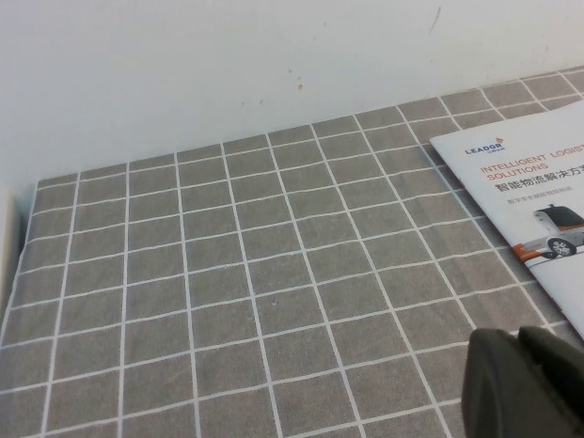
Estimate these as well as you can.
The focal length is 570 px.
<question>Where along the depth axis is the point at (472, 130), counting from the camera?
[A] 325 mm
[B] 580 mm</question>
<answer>B</answer>
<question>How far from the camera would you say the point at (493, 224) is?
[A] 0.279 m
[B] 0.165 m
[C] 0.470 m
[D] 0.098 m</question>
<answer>C</answer>
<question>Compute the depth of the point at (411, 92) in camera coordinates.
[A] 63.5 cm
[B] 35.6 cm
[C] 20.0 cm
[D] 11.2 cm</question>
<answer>A</answer>
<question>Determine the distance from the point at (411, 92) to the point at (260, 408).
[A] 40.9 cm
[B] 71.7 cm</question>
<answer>A</answer>
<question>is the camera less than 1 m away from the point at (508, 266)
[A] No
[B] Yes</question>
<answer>B</answer>
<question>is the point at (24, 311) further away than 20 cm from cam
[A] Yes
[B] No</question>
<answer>A</answer>
